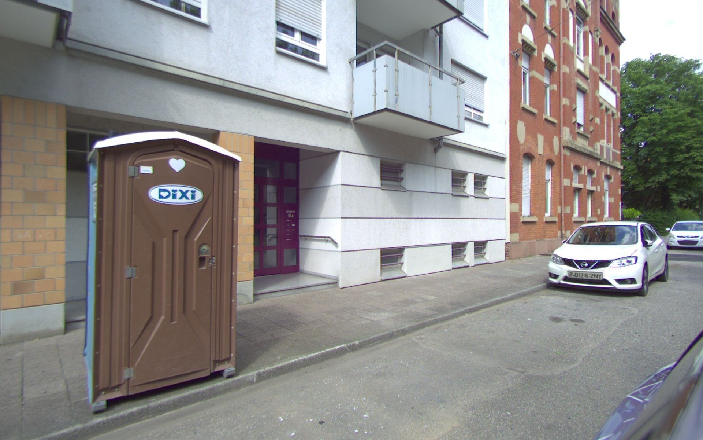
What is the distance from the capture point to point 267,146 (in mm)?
8261

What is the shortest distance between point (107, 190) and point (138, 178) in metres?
0.24

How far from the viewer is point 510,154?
506 inches

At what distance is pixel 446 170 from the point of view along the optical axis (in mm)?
10272

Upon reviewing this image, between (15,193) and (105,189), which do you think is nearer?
(105,189)

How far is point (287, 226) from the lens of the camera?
340 inches

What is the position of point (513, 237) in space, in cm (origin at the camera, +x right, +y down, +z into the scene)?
(593, 75, 1296)

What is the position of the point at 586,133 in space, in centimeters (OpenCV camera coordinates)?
(1192, -395, 1811)

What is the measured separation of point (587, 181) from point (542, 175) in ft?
17.1

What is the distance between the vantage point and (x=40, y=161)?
4.47m

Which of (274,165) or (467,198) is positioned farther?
(467,198)

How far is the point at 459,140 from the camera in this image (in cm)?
1070

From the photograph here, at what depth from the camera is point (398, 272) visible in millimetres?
8923

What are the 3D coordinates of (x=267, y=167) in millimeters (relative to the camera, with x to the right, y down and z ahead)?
(-2223, -1299, 10135)

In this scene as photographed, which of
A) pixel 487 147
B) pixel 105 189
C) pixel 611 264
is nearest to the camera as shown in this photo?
pixel 105 189

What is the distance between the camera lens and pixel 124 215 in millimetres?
2935

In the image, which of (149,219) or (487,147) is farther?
(487,147)

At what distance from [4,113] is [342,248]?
5510mm

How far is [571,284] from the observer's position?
7869 mm

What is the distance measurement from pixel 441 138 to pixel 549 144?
8.08 meters

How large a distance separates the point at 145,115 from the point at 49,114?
42.9 inches

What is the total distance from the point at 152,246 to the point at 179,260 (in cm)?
25

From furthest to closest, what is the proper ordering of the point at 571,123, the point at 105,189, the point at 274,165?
the point at 571,123, the point at 274,165, the point at 105,189
